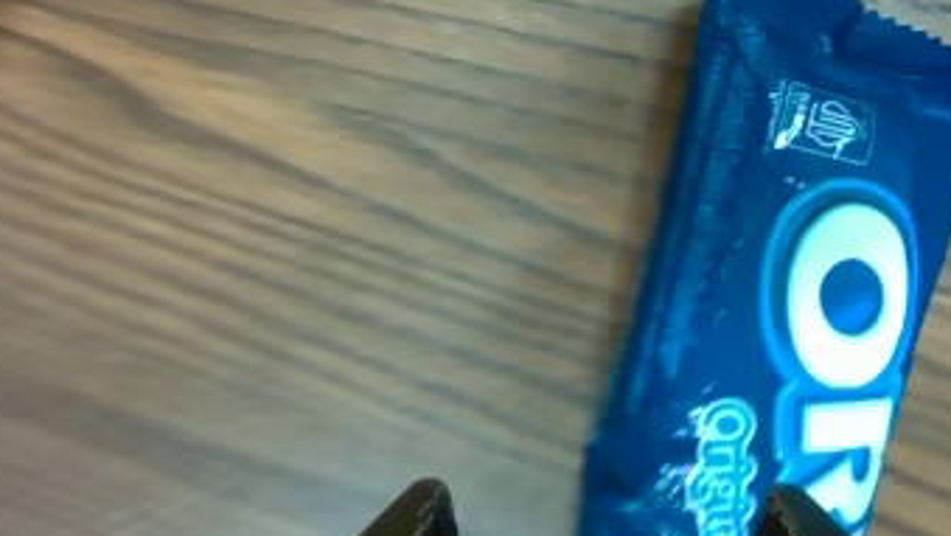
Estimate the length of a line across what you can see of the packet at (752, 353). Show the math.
True size ≈ 4.4 cm
Endpoints: (632, 322), (901, 392)
Size in the image = sqrt((901 - 632)^2 + (392 - 322)^2) = 278 px
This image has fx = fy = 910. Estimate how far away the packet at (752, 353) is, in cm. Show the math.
Distance = focal length * true size / size in the image = 910 * 4.4 / 278 = 14.4 cm
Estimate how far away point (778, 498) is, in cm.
8.8
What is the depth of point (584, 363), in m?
0.181
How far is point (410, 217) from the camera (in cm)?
18.0
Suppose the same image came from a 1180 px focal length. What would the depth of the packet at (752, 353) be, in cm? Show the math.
Distance = focal length * true size / size in the image = 1180 * 4.4 / 278 = 18.7 cm
